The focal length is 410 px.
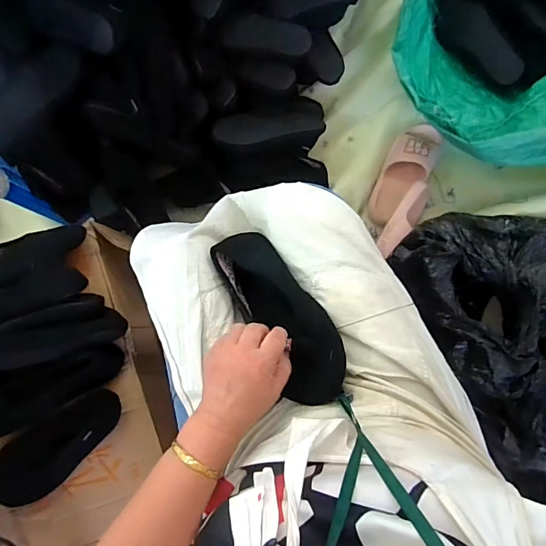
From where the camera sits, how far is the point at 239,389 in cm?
42.3

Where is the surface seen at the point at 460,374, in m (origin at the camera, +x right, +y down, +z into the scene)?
(0.320, 0.174, 0.698)

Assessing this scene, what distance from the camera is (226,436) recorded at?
415 mm

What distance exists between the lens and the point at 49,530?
0.672 metres

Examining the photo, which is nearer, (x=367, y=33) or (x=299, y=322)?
(x=299, y=322)

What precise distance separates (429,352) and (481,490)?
0.254m

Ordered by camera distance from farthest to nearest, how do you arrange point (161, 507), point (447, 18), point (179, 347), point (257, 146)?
point (447, 18), point (257, 146), point (179, 347), point (161, 507)

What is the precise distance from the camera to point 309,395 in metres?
0.468

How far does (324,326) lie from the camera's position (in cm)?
49.7

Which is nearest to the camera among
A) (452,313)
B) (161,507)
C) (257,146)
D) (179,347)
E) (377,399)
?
(161,507)

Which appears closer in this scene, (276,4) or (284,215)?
(284,215)

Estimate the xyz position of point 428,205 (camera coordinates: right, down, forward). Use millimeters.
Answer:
(356, -153, 953)

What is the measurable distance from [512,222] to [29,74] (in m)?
0.956

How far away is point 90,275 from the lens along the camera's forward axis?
2.391ft

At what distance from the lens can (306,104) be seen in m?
0.974

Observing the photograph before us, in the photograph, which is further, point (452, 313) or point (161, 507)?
point (452, 313)

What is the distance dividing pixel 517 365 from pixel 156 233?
0.603 m

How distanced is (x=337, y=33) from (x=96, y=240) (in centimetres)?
77.2

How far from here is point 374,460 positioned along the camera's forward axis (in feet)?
1.087

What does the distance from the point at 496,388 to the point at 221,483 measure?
1.559 feet

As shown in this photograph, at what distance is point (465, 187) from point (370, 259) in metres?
0.539

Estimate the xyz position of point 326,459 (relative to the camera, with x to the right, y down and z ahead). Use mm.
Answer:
(48, 167, 364)

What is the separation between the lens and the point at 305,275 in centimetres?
54.0
